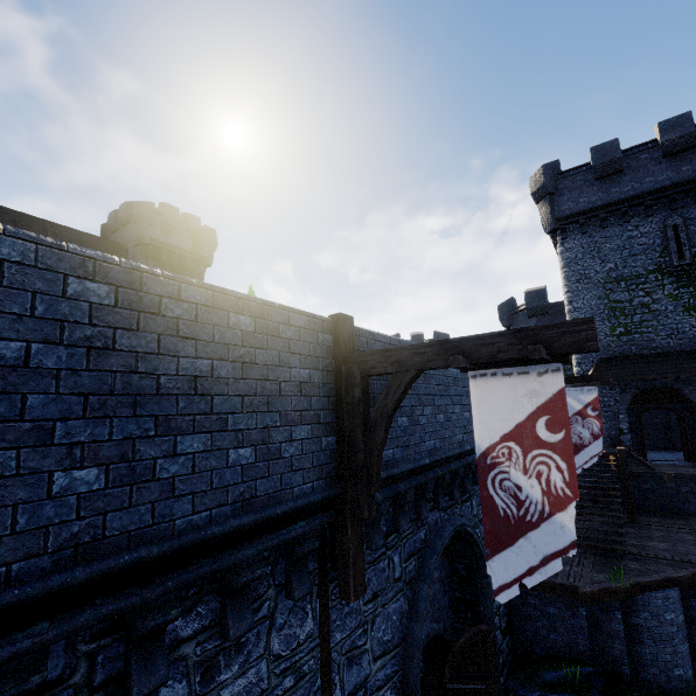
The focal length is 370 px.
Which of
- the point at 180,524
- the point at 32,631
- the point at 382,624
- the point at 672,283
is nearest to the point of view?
the point at 32,631

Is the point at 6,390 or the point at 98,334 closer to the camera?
the point at 6,390

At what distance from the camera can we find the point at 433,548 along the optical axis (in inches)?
328

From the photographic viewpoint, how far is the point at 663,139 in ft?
62.9

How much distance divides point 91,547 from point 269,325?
2736 mm

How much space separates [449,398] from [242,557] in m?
6.60

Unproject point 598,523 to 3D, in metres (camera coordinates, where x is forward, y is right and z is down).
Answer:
(16.76, 11.44, 8.03)

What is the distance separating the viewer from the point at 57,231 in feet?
97.8

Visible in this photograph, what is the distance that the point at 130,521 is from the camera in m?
3.10

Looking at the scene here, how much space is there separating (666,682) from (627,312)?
1599cm

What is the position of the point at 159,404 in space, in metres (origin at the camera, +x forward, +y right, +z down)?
(3.43, -1.72, 0.52)

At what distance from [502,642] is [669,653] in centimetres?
473

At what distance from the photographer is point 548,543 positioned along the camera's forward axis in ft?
13.7

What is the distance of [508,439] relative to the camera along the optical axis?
455 cm

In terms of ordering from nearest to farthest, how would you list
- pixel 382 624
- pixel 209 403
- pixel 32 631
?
pixel 32 631 → pixel 209 403 → pixel 382 624

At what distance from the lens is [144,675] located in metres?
3.30

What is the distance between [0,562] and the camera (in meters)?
2.45

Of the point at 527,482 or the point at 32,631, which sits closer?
the point at 32,631

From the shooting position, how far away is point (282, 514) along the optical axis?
436cm

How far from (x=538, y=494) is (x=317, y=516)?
9.23 feet

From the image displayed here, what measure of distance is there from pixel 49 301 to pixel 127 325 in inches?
22.4

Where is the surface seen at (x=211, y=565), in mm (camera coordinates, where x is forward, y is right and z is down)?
(3690, -1347, 2164)

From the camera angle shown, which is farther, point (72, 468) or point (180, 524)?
point (180, 524)
